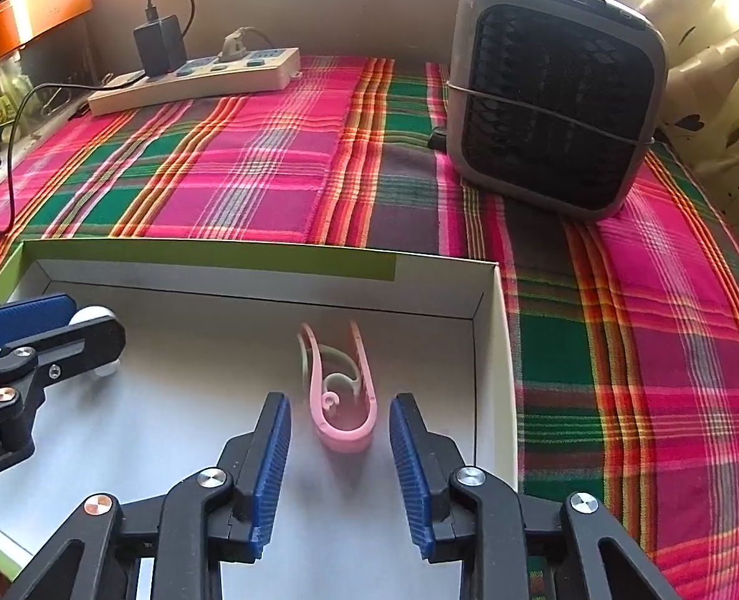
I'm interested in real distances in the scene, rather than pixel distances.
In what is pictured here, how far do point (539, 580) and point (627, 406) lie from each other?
84 mm

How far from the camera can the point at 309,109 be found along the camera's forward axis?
0.291 meters

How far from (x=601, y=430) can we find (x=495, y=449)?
0.207ft

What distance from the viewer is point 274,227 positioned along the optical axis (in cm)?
19.7

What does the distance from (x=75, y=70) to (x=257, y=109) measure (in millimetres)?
410

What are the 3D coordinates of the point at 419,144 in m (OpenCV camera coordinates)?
(0.036, -0.110, 0.255)

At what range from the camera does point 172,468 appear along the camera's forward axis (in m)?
0.118

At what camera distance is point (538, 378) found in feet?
0.482

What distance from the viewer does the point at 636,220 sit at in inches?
8.62

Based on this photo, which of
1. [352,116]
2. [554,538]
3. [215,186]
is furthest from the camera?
[352,116]

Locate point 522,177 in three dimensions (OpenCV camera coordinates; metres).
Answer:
(0.086, -0.068, 0.195)

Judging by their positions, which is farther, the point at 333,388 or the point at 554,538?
the point at 333,388

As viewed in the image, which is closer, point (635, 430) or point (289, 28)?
point (635, 430)

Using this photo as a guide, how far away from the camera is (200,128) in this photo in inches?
10.84

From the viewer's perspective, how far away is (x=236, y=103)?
0.304 metres

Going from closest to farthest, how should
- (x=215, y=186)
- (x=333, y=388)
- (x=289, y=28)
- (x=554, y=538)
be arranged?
1. (x=554, y=538)
2. (x=333, y=388)
3. (x=215, y=186)
4. (x=289, y=28)

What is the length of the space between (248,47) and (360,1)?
0.487ft

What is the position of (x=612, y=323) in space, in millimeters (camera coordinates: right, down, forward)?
(122, 11, 163)

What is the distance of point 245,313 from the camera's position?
160mm

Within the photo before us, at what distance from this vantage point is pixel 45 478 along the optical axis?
106mm

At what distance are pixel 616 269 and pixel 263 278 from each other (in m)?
0.188

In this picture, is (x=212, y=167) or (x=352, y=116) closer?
(x=212, y=167)

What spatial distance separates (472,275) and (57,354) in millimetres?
151
